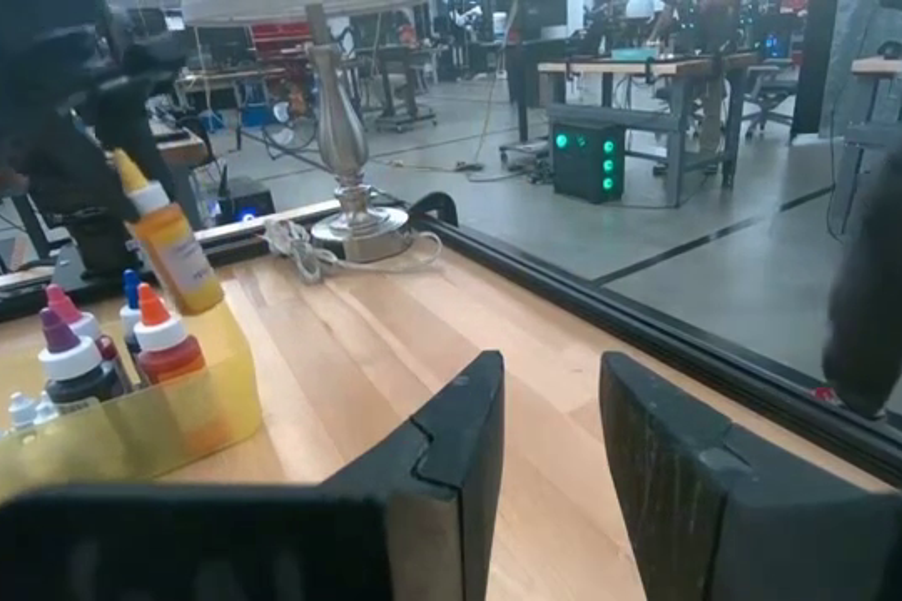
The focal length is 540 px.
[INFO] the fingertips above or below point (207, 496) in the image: above
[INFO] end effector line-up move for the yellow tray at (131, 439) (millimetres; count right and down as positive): -232, +139
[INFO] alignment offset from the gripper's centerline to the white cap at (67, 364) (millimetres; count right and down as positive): -258, +89
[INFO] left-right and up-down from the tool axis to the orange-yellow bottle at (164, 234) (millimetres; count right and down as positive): -222, +26
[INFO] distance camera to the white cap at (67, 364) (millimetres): 311
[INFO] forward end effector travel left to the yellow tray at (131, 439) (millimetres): 180
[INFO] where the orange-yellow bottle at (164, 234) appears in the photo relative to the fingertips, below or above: above
